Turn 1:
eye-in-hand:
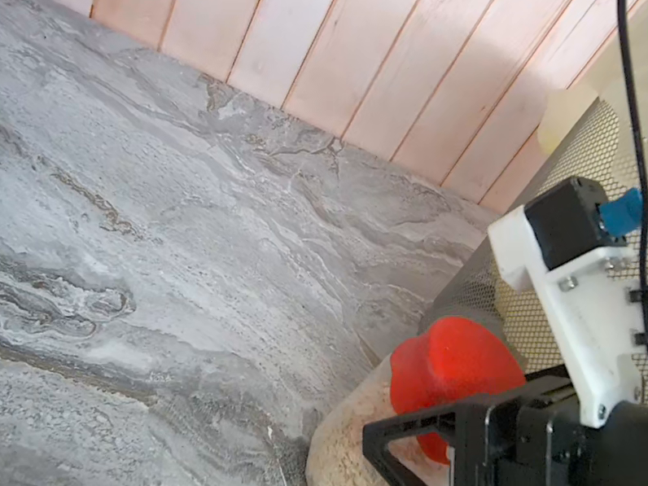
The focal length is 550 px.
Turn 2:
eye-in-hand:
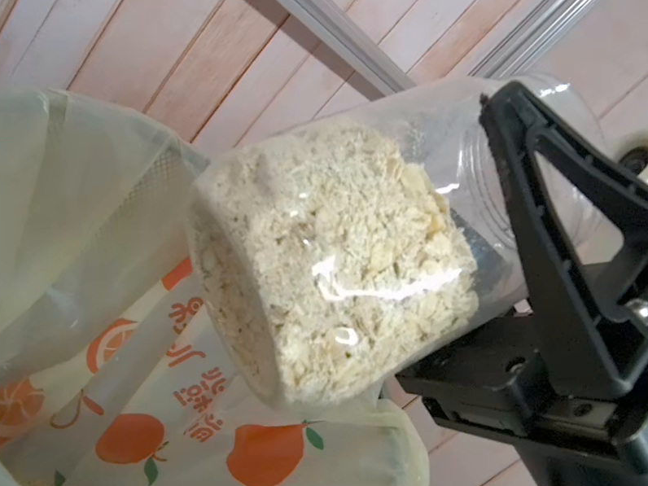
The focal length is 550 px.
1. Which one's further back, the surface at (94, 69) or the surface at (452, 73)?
The surface at (452, 73)
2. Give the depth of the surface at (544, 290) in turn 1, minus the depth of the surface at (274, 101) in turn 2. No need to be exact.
-17 inches
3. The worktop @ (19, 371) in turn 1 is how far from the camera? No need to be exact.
11 inches
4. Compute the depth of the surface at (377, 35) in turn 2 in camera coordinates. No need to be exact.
25 inches
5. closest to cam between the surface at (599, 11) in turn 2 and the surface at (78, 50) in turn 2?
The surface at (78, 50) in turn 2
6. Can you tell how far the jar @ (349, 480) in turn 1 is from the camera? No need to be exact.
11 inches
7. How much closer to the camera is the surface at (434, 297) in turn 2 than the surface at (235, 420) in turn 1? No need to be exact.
7 inches
